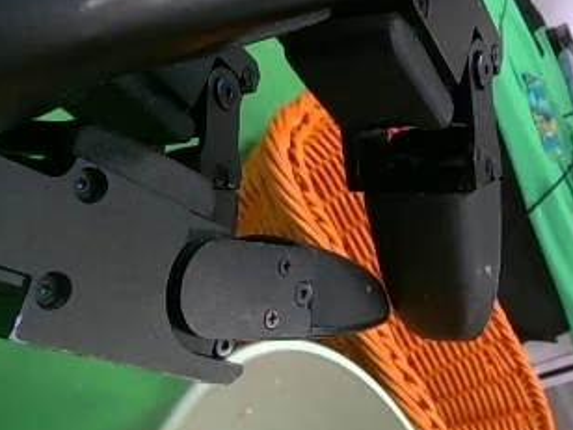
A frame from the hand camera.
Query: What's the z-distance of the spot at pixel <525, 278> from the camera? Answer in a sentence.
Result: Its depth is about 0.976 meters.
Query: The spot at pixel <555, 196> vs the spot at pixel <400, 363>, which is nearer the lens? Answer in a sentence.
Result: That would be the spot at pixel <400, 363>.
Query: The spot at pixel <527, 123> is how far from the camera? Answer in a sentence.
Result: Its depth is about 0.924 meters.
Query: the spot at pixel <332, 343> further from lens than the spot at pixel <469, 151>
Yes or no?
Result: Yes
Query: Please tell me the depth of the spot at pixel <460, 203> as seen from the camera. Tell me briefly.
Result: Somewhere near 0.145 meters.
Query: I want to know how far the spot at pixel <555, 196> is from the spot at pixel <527, 123>. Tell me briefly.
Result: Around 0.110 meters.
